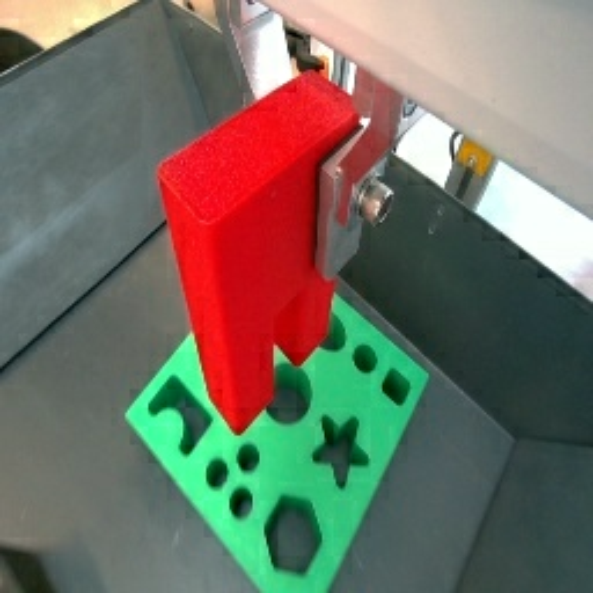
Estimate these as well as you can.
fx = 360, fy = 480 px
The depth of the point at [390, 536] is 0.372 m.
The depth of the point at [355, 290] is 0.504 m.
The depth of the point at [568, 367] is 0.347 m.
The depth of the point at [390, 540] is 0.370 m.
